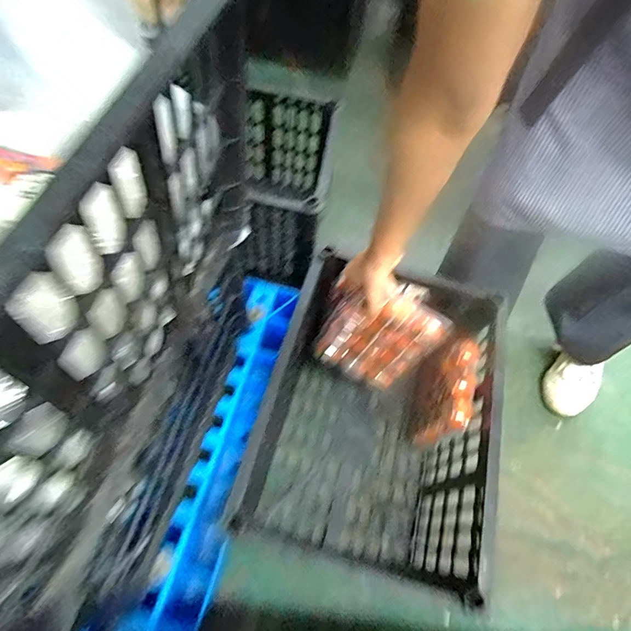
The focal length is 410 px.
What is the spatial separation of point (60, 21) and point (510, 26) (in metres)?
0.375

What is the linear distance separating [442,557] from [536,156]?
0.588 meters

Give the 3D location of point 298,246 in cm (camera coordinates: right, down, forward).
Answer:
(-3.7, -15.2, 90.2)

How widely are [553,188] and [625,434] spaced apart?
27.19 inches

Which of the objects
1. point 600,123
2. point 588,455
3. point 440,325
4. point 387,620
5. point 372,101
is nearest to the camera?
point 600,123

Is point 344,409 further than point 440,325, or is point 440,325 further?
point 344,409

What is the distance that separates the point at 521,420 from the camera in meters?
0.913

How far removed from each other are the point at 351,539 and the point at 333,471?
12.3cm

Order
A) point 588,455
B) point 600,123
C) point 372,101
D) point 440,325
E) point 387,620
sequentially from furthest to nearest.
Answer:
1. point 372,101
2. point 588,455
3. point 387,620
4. point 440,325
5. point 600,123

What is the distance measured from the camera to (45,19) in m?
0.351

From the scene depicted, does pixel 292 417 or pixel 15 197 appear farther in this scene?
pixel 292 417

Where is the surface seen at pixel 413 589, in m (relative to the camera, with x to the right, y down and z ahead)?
(0.121, 0.339, 0.508)

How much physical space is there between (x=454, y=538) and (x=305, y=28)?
143.3 centimetres

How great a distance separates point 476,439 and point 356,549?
31.0 centimetres

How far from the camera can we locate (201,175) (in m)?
0.355

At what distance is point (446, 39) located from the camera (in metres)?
0.300

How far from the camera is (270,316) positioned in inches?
31.42

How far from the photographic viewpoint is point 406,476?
823 millimetres

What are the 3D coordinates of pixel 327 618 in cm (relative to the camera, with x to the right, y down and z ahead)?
(2.0, 52.3, 71.1)

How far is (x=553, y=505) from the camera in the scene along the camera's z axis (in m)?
0.829

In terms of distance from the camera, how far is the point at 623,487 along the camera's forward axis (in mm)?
867

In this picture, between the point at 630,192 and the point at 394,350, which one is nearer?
the point at 630,192

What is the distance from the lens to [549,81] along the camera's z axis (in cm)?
46.5
